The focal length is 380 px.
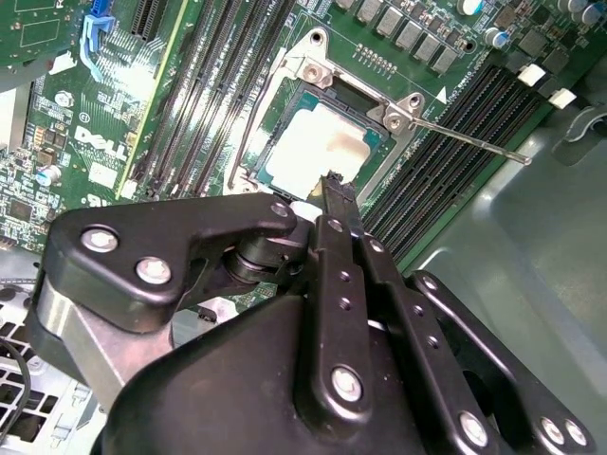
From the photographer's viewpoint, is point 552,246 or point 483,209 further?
point 483,209

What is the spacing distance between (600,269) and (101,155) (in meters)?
0.232

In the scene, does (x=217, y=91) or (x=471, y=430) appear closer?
(x=471, y=430)

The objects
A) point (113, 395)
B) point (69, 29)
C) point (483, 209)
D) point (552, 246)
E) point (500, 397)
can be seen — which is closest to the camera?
point (113, 395)

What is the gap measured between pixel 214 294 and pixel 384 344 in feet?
0.159

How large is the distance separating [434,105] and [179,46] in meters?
0.120

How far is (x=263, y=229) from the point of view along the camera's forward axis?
0.106 m

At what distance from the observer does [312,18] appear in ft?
0.531

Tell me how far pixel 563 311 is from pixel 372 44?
0.450 feet

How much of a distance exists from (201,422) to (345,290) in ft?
0.147

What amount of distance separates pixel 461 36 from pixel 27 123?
0.212m

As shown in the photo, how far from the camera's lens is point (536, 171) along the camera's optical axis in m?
0.189

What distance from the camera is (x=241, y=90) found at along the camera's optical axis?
17.7 centimetres

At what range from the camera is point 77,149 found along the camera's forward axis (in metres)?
0.194

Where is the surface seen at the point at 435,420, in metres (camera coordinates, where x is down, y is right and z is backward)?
(0.035, 0.024, -0.067)

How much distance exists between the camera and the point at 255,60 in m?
0.170

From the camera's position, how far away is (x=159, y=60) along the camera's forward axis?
0.170 m

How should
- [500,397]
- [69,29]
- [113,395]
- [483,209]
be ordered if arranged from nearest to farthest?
[113,395] → [500,397] → [69,29] → [483,209]

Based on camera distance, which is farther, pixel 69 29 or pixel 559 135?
pixel 559 135

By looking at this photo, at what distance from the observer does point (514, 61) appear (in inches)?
6.11

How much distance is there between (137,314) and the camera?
6.6 cm

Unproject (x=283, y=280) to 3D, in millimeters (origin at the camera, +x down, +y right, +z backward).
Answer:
(17, -6, -118)

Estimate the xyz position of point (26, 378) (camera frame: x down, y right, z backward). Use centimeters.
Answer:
(9.2, -16.7, -22.4)
